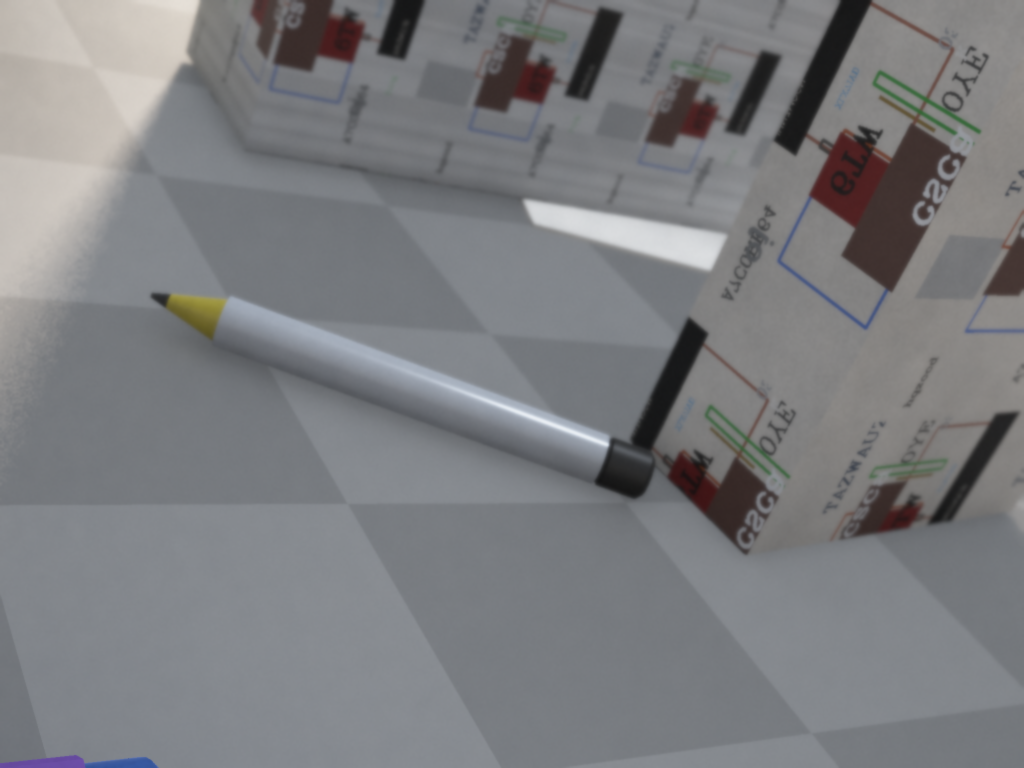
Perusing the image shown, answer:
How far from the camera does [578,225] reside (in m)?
0.365

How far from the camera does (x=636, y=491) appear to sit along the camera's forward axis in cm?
25.1

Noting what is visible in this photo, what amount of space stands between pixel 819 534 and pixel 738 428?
0.094ft

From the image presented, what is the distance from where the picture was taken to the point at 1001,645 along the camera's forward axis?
25.9 centimetres

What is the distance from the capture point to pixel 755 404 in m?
0.249

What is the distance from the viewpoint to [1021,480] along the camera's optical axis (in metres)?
0.303

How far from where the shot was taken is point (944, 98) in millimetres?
218

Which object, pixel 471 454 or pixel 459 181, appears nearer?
pixel 471 454

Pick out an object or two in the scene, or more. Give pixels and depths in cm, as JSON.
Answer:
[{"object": "pen", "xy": [416, 392], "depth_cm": 24.5}]

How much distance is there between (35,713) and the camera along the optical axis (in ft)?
0.532

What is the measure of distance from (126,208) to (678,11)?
151mm

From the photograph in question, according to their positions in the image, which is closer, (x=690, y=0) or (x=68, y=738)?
(x=68, y=738)

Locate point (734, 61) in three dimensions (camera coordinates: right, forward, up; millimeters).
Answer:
(59, 368, 85)

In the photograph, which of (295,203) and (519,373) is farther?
(295,203)

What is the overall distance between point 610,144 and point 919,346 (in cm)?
14.5

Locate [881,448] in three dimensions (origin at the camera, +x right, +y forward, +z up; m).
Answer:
(0.068, 0.257, -0.012)

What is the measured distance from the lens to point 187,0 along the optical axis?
412 millimetres

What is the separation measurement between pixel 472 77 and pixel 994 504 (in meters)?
0.157
